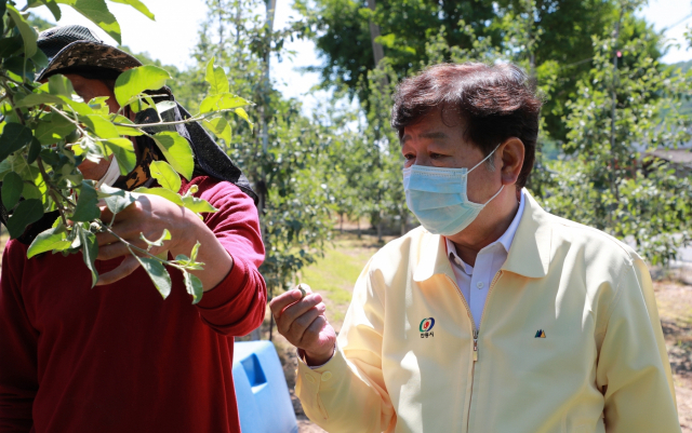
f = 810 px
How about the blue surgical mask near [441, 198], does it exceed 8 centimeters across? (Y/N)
Y
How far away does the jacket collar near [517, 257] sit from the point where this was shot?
107.6 centimeters
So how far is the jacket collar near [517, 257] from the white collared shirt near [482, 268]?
7.6 centimeters
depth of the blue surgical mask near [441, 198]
117.3 centimeters
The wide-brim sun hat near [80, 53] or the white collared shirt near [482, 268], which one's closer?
the wide-brim sun hat
